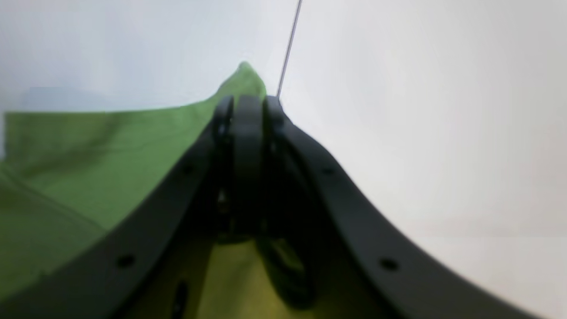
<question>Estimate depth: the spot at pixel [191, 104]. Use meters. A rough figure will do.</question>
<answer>approx. 0.16 metres</answer>
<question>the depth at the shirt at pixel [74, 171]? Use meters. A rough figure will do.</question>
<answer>approx. 0.15 metres</answer>
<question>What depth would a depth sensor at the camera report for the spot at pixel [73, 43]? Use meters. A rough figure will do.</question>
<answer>approx. 0.15 metres</answer>
